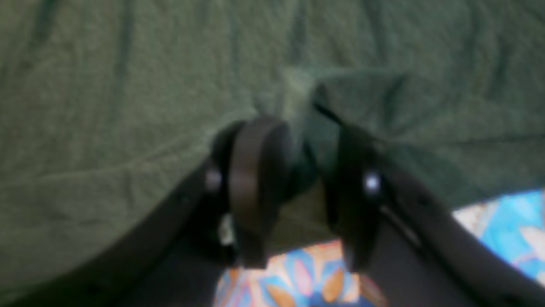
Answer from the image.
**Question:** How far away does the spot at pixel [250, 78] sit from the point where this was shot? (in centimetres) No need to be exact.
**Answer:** Approx. 20 cm

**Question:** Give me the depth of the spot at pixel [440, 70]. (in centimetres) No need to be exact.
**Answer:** Approx. 16 cm

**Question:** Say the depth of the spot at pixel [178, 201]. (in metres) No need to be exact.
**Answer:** Approx. 0.08 m

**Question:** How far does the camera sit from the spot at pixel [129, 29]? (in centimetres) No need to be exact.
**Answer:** Approx. 25 cm

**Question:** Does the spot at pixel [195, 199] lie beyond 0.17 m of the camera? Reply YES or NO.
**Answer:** NO

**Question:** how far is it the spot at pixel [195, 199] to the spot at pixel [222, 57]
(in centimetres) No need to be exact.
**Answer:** Approx. 15 cm

